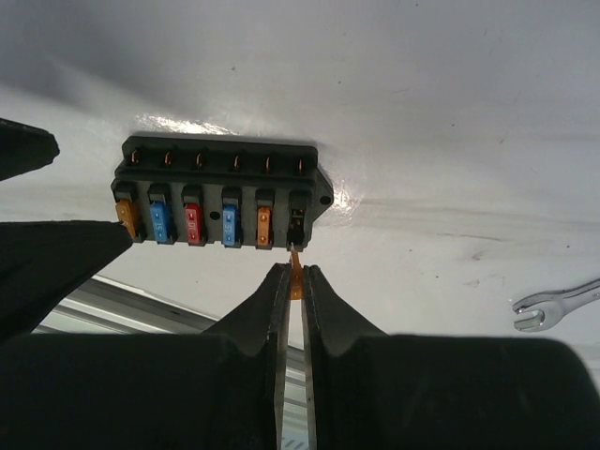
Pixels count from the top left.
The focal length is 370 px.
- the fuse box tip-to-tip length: 105 mm
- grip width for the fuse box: 50 mm
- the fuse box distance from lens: 164 mm
